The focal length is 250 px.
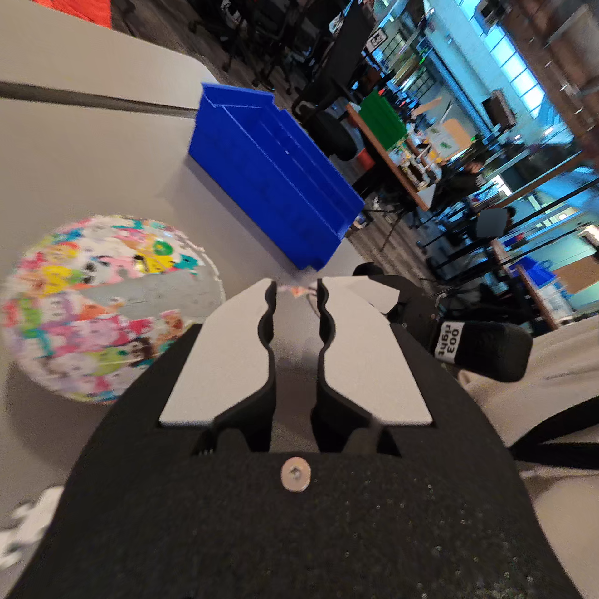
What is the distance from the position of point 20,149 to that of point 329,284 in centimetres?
34.6

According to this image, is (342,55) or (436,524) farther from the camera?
(342,55)

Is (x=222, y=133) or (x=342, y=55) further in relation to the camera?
(x=342, y=55)

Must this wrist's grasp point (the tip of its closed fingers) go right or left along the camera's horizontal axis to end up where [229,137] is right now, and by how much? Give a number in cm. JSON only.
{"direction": "left", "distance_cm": 9.8}

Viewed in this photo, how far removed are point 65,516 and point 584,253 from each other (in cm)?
541.8

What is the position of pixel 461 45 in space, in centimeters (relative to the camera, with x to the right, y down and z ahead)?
(304.3, -477.5, 472.8)

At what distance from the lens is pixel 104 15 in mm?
1227

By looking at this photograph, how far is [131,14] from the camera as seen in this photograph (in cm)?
170.9

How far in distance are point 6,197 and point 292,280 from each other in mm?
324

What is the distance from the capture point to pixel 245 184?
0.391 metres

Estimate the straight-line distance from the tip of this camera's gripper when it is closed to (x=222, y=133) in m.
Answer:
0.328

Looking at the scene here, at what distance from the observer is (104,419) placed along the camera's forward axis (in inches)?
2.46

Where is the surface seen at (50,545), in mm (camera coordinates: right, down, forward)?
(-43, 43, 43)

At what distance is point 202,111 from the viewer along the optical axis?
0.349m

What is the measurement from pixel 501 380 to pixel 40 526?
1.043ft

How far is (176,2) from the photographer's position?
7.404 ft

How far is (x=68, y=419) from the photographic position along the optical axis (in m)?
0.183

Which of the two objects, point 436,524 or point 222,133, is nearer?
point 436,524

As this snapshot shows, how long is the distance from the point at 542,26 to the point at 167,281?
7.345 meters

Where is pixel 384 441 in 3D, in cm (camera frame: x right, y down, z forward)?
(2.1, 3.5, 6.2)

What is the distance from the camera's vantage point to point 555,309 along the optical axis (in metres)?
2.082

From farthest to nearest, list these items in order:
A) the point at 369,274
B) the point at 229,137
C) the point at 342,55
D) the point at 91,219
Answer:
the point at 342,55 → the point at 229,137 → the point at 369,274 → the point at 91,219

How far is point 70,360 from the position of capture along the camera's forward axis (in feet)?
0.405

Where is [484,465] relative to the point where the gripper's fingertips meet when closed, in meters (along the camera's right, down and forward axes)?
(0.041, 0.045, -0.089)

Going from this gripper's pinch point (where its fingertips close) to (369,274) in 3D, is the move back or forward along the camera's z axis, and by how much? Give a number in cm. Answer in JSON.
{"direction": "forward", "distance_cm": 12.3}

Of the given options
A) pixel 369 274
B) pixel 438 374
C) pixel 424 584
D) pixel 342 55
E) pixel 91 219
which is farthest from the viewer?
pixel 342 55

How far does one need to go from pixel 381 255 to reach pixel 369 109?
4.771ft
